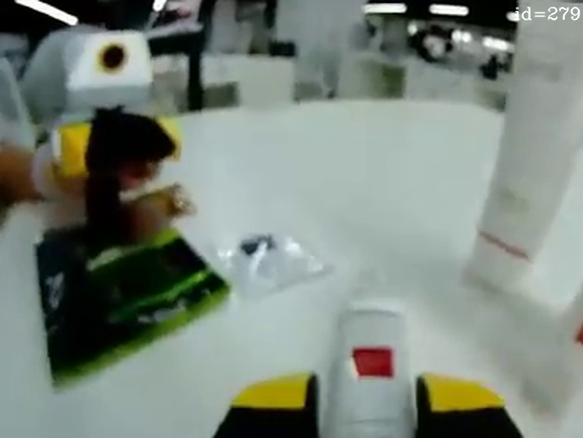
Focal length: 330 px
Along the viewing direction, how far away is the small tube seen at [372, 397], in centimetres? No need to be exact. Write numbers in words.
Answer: Ten centimetres.
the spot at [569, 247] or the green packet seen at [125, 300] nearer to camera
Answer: The green packet seen at [125, 300].
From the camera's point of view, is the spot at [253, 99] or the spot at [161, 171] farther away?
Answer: The spot at [253, 99].
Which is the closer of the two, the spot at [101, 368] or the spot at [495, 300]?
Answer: The spot at [101, 368].
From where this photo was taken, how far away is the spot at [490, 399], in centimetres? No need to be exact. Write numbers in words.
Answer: Seven centimetres.
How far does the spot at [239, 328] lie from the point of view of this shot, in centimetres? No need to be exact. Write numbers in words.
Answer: Seventeen centimetres.
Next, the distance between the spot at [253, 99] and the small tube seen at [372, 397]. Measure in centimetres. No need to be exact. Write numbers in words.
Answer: Two hundred eleven centimetres.
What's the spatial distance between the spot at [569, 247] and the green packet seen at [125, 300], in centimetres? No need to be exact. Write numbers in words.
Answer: Thirty-four centimetres.
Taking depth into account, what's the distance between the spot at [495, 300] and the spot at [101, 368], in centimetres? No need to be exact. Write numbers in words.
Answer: Twenty-three centimetres.
